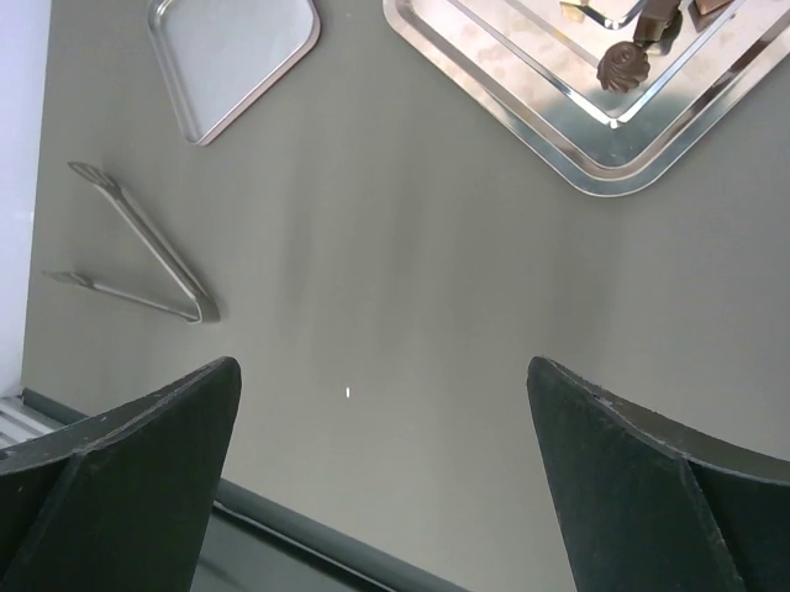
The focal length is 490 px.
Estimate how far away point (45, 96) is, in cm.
64.9
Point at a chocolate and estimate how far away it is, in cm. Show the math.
Pixel: (623, 68)
Edge pixels: (598, 67), (649, 67)
Span in pixels = 649 - 598 = 51 px
True span: about 3.0 cm
Depth = focal length * true span / span in pixels = 490 * 3.0 / 51 = 28.8 cm
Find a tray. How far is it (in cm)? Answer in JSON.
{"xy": [525, 56], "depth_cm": 33.2}
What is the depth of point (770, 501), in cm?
5.6
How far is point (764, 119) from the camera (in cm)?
26.7
